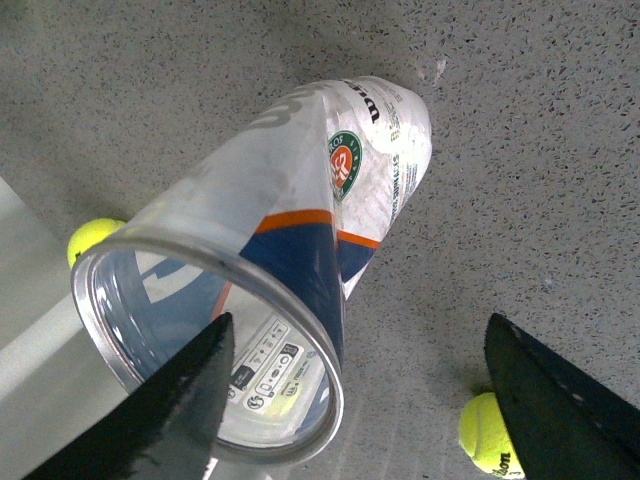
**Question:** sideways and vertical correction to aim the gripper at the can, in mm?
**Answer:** Left 20 mm, up 26 mm.

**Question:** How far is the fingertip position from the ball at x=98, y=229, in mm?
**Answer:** Around 345 mm.

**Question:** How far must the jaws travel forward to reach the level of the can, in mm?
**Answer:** Around 11 mm.

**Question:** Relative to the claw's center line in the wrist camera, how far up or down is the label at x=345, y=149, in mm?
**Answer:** Up 23 mm.

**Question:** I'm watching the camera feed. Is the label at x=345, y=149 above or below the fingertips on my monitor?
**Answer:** Above.

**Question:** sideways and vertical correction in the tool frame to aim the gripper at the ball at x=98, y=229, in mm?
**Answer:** Left 214 mm, down 102 mm.

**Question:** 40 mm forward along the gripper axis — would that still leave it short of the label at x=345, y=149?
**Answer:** Yes.

